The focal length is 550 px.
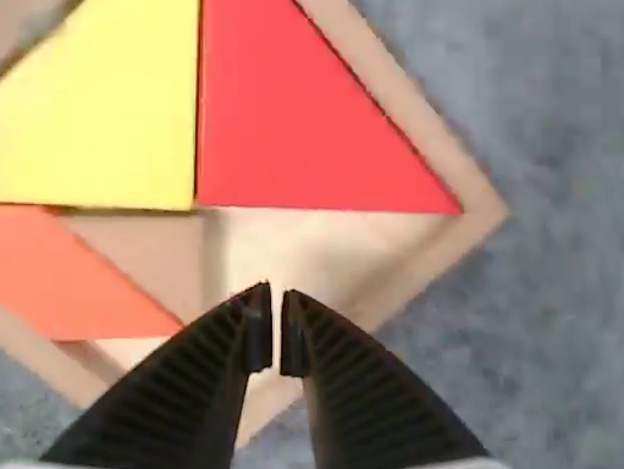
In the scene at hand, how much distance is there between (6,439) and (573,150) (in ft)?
0.58

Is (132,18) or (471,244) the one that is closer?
(132,18)

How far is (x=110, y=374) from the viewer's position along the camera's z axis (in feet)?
0.49

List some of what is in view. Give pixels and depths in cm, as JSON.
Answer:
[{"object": "red triangle", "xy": [297, 117], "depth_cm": 13.2}, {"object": "bare tray floor", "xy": [320, 254], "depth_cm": 15.2}]

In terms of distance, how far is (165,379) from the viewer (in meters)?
0.10

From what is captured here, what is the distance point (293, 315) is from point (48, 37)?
3.17 inches

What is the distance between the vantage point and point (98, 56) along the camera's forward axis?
12.2cm

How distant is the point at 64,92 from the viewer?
123 millimetres

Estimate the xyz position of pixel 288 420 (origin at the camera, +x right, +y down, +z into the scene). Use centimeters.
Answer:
(-0.7, 5.6, 16.8)

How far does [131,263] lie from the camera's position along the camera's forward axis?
0.14 metres

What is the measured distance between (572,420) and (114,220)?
6.10 inches

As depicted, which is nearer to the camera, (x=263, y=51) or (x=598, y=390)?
(x=263, y=51)

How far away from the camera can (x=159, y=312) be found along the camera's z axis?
14.0cm

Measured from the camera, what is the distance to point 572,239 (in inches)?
6.40

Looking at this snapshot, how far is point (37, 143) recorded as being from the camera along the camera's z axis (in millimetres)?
126

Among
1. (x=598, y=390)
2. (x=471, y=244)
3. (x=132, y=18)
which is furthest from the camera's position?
(x=598, y=390)

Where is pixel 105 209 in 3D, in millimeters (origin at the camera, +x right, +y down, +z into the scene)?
(-50, -6, 134)

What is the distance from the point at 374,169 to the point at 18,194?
84 millimetres
